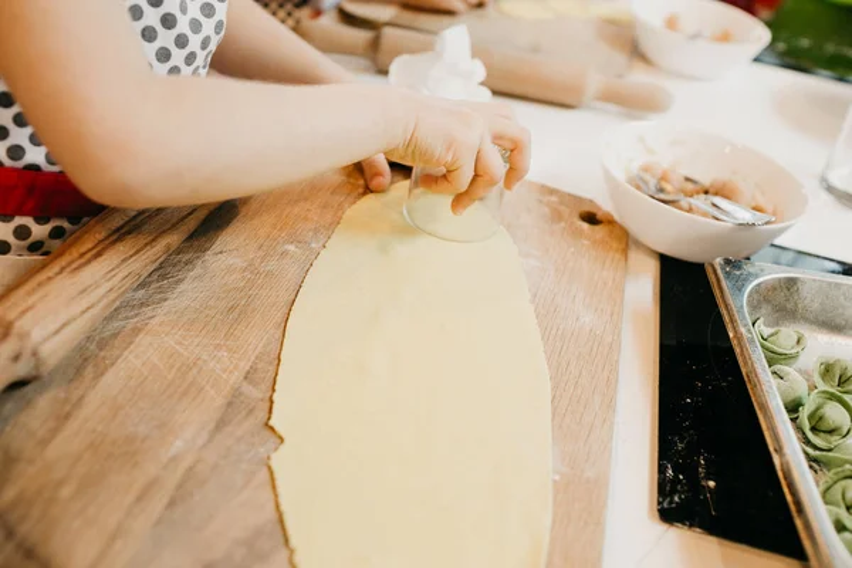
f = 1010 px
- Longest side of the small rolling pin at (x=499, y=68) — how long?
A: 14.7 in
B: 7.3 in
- A
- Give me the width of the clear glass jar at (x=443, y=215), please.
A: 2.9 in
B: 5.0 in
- A
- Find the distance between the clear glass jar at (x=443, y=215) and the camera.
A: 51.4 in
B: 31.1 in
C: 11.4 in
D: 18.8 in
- B
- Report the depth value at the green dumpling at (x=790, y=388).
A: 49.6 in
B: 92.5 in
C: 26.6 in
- C
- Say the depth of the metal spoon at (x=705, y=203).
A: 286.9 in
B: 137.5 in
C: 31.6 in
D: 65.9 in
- C
